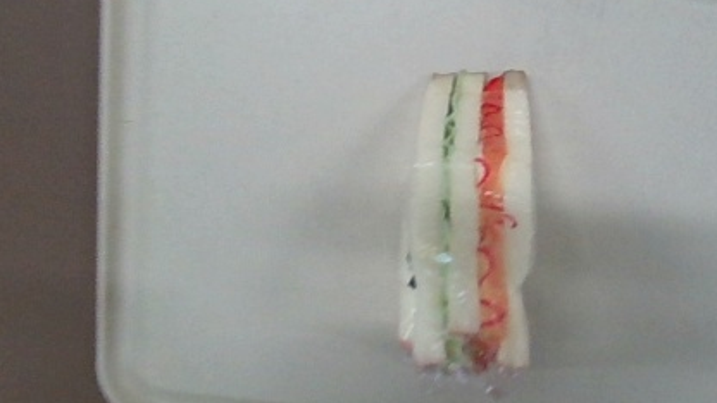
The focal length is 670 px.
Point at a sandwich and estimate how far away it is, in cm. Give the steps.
Location: (469, 221)
Endpoints: (466, 73), (466, 371)
Span in the image = 371 - 73 = 298 px
Actual span ≈ 13.1 cm
Distance = focal length · actual span / span in the image = 670 · 13.1 / 298 = 29.5 cm
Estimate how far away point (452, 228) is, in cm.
27.2
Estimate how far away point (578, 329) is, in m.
0.35
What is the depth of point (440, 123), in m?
0.29
